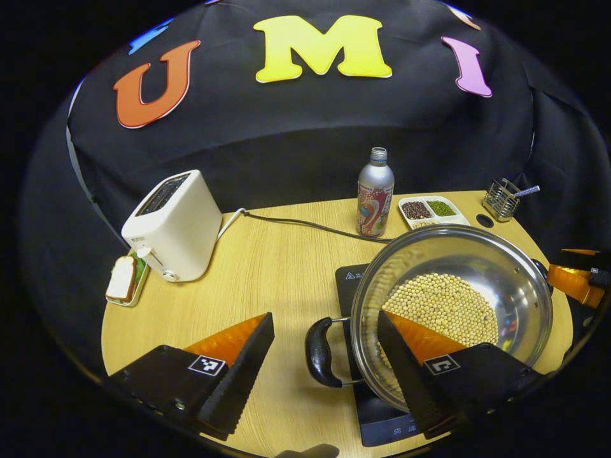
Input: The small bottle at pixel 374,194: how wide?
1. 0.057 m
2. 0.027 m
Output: 1
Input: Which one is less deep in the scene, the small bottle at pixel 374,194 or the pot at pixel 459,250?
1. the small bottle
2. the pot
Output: 2
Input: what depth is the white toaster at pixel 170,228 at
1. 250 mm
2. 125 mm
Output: 1
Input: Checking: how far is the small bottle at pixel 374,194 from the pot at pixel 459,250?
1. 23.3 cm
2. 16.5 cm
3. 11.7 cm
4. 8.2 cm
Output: 2
